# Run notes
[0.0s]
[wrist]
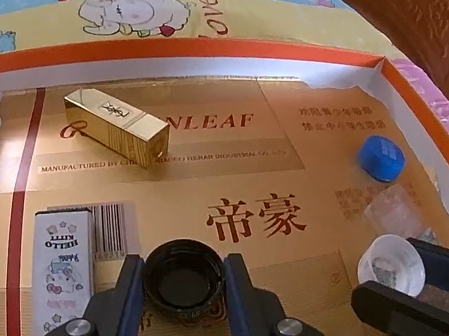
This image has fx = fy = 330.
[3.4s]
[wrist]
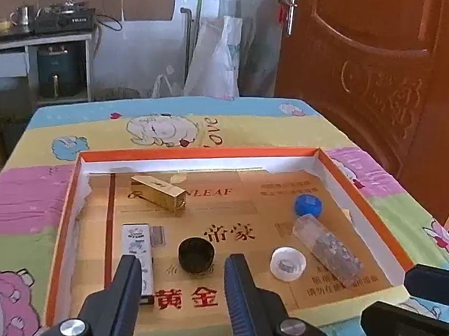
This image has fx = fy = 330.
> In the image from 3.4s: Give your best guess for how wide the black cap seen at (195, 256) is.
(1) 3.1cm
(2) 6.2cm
(1)
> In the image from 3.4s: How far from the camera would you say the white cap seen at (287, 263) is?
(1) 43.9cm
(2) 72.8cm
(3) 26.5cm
(3)
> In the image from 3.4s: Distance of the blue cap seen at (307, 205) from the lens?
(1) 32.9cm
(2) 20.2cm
(1)
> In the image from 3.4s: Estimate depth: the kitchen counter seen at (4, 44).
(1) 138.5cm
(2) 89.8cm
(1)
